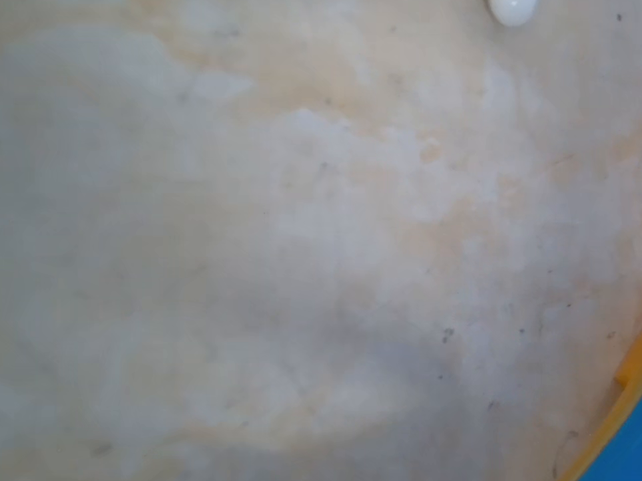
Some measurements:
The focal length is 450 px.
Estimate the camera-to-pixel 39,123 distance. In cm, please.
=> 8.6
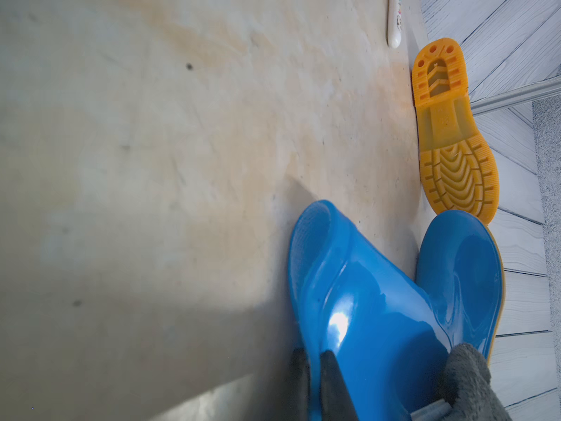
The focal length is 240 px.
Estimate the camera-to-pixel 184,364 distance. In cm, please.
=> 6.4
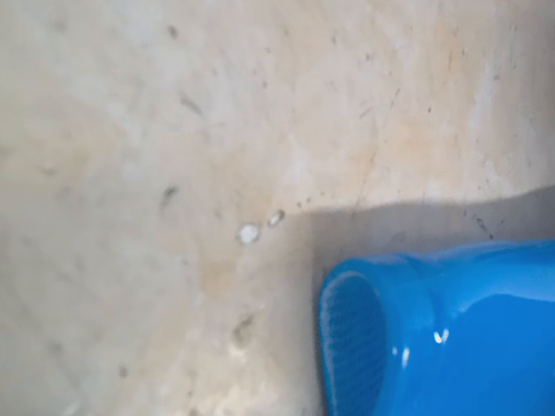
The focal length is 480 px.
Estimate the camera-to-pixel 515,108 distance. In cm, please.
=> 15.1
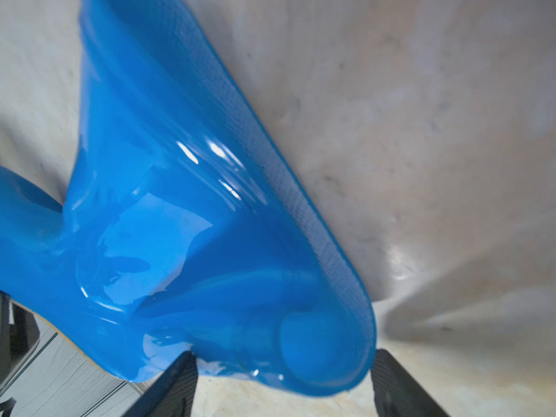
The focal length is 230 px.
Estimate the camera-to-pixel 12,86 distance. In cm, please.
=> 17.9
